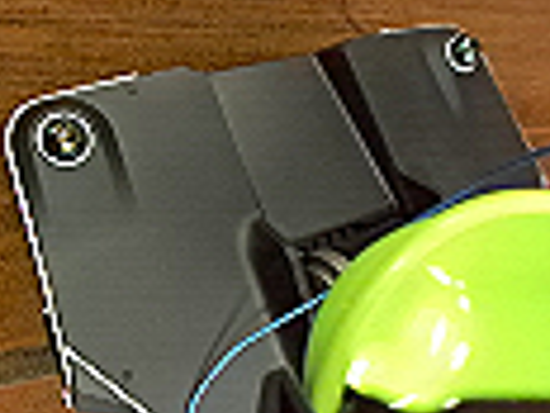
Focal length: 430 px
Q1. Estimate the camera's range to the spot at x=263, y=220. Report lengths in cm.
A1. 45.9 cm

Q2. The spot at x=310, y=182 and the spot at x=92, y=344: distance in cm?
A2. 30.4 cm

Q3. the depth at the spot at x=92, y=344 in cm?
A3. 37.7 cm

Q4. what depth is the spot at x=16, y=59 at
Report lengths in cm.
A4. 56.8 cm

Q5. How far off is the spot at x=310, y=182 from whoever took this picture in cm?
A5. 53.4 cm

